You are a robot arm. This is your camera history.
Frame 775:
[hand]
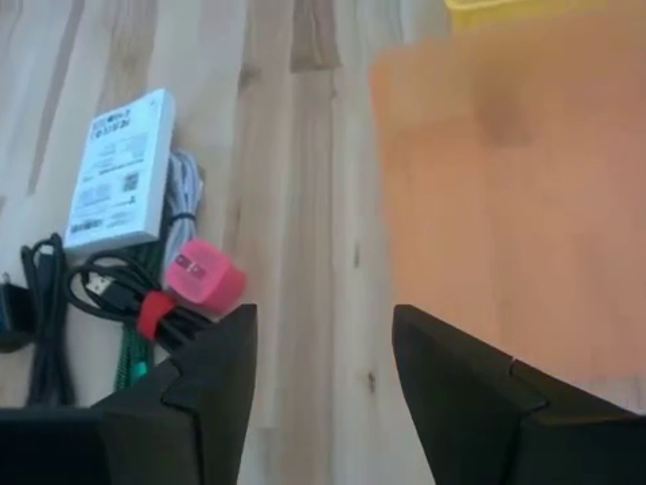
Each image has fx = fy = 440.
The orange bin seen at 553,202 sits eleven inches from the camera.
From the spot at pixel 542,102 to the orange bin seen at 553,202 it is three inches.
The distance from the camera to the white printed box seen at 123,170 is twelve inches.
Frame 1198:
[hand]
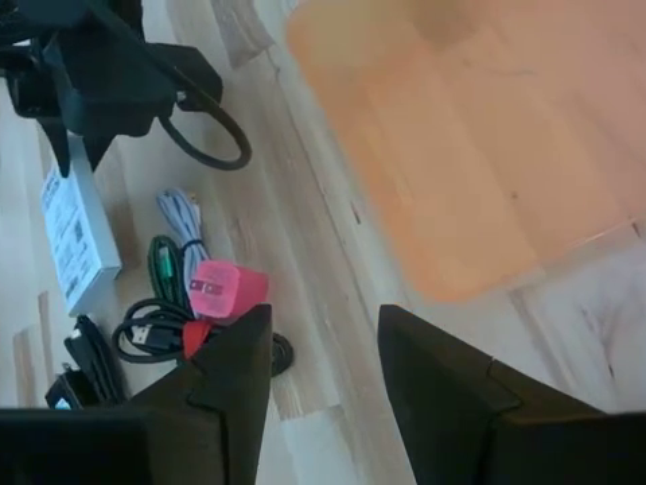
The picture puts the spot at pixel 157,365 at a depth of thirteen inches.
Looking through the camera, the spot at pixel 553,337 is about nine inches away.
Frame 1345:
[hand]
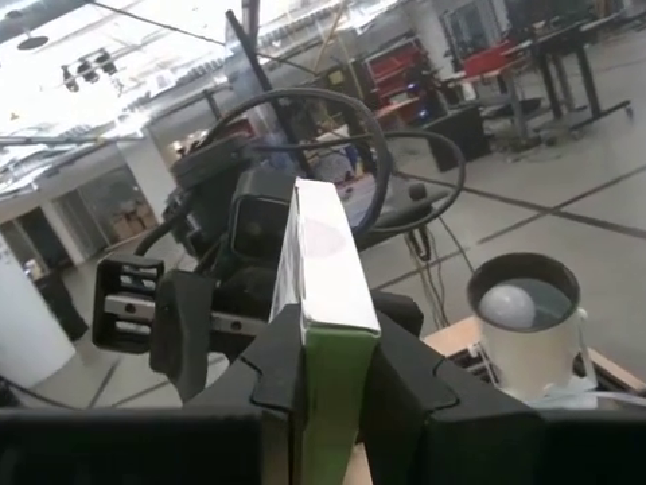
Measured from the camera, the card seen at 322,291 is four inches away.
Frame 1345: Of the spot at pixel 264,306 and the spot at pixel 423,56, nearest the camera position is the spot at pixel 264,306.
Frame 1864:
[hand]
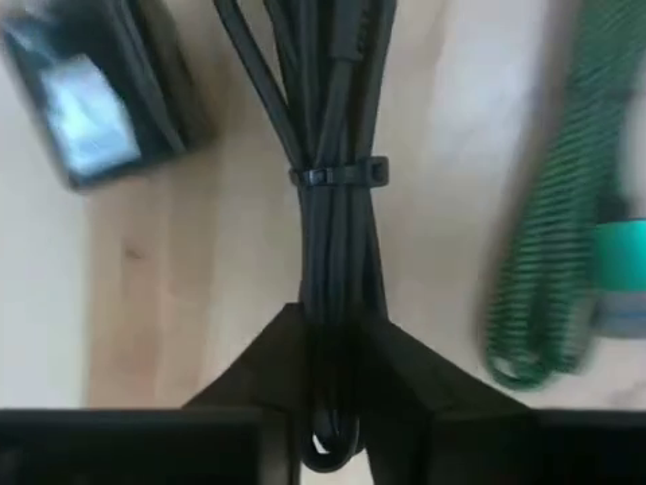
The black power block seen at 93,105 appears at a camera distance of three inches.
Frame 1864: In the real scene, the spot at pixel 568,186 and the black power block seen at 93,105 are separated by four inches, point to point.
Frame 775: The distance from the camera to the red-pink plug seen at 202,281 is ten inches.
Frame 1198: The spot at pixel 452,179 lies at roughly ten inches from the camera.
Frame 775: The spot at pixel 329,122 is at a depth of thirteen inches.
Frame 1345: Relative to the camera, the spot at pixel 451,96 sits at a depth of one hundred fifty-six inches.
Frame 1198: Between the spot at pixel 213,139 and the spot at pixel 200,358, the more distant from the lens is the spot at pixel 213,139.
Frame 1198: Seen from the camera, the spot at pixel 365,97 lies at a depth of twelve inches.
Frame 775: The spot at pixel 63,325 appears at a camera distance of twelve inches.
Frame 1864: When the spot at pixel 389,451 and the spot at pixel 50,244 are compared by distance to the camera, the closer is the spot at pixel 389,451.
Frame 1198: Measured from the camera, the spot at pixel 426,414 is three inches away.
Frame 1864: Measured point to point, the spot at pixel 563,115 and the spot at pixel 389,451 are three inches apart.
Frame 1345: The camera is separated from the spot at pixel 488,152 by one hundred fifty-eight inches.
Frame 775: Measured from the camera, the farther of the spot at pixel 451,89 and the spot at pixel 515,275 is the spot at pixel 451,89.
